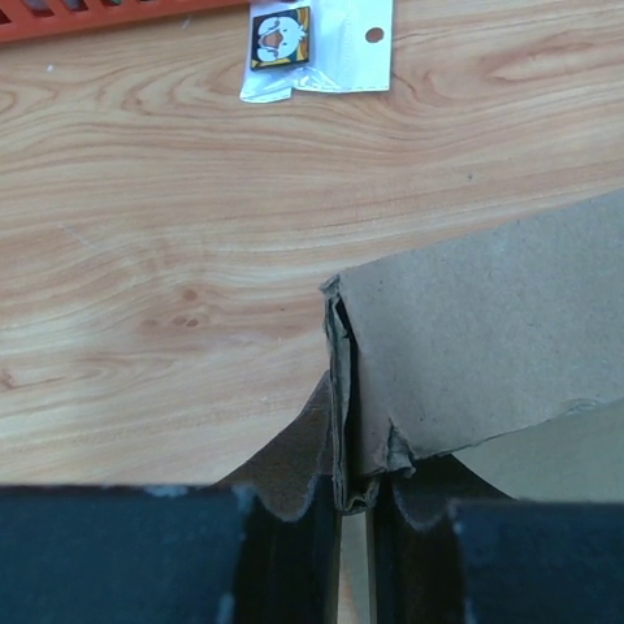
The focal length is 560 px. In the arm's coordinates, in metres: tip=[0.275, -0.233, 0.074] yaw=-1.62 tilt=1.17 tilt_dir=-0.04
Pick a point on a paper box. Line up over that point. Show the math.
Paper box: pixel (606, 312)
Spot straight below the gripper: (355, 383)
Error right in the picture ≈ 0.045 m
Error up in the picture ≈ 0.002 m
Picture right, in the arm's axes = (cos(yaw), sin(yaw)) = (cos(-1.62), sin(-1.62)) = (-0.049, -0.999)
Picture up, in the arm's axes = (-sin(yaw), cos(yaw)) = (0.999, -0.049)
Move = error right * picture right + error up * picture up = 0.045 * (-0.049, -0.999) + 0.002 * (0.999, -0.049) = (0.000, -0.045) m
Goal = tip + move = (0.275, -0.233) + (0.000, -0.045) = (0.275, -0.278) m
Length of the move = sqrt(0.000^2 + (-0.045)^2) = 0.045 m
Lined up to begin with (within 0.02 m)? 0.045 >= 0.02, so no
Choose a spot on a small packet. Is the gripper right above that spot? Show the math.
Small packet: pixel (317, 46)
Spot straight below the gripper: (355, 383)
Error right in the picture ≈ -0.019 m
Error up in the picture ≈ 0.154 m
Picture right, in the arm's axes = (cos(yaw), sin(yaw)) = (cos(-1.62), sin(-1.62)) = (-0.049, -0.999)
Picture up, in the arm's axes = (-sin(yaw), cos(yaw)) = (0.999, -0.049)
Move = error right * picture right + error up * picture up = -0.019 * (-0.049, -0.999) + 0.154 * (0.999, -0.049) = (0.155, 0.011) m
Goal = tip + move = (0.275, -0.233) + (0.155, 0.011) = (0.430, -0.222) m
Length of the move = sqrt(0.155^2 + 0.011^2) = 0.155 m
Lined up (within 0.02 m)? 0.155 >= 0.02, so no
